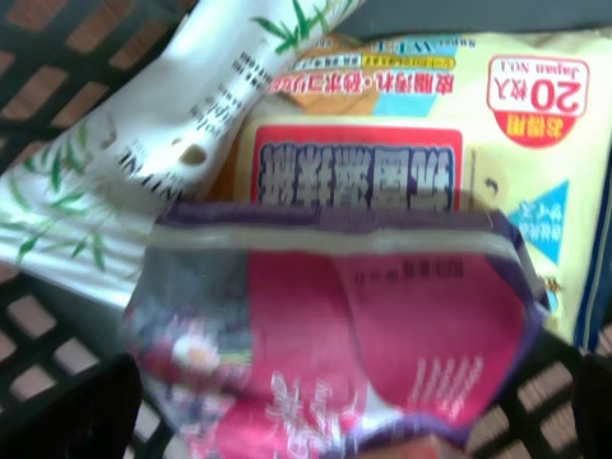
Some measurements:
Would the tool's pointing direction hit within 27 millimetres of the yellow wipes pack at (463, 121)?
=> no
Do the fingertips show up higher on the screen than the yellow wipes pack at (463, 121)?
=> no
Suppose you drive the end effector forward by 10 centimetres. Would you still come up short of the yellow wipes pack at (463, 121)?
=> no
